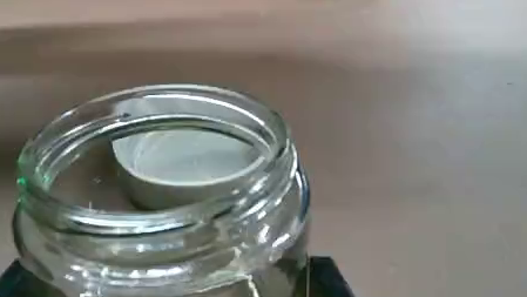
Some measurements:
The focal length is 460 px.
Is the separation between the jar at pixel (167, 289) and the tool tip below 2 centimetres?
No
